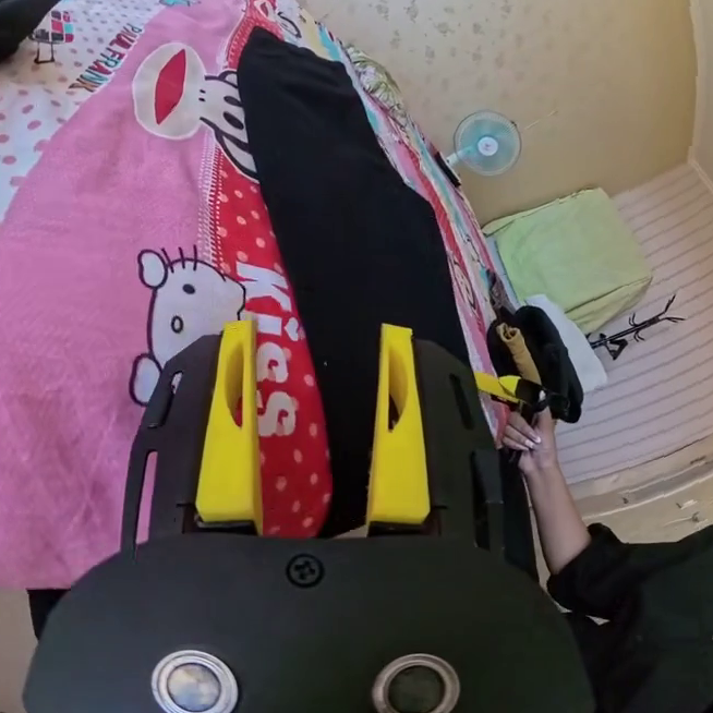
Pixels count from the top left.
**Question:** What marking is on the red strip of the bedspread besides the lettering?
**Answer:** The red strip is covered in lighter polka dots.

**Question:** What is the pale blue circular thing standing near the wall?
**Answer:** A small electric fan

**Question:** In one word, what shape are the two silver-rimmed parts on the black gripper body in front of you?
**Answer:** Round

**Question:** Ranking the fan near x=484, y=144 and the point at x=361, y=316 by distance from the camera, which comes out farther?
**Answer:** The fan near x=484, y=144.

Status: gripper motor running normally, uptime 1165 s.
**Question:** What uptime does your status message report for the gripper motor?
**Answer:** The reported uptime is 1165 s.

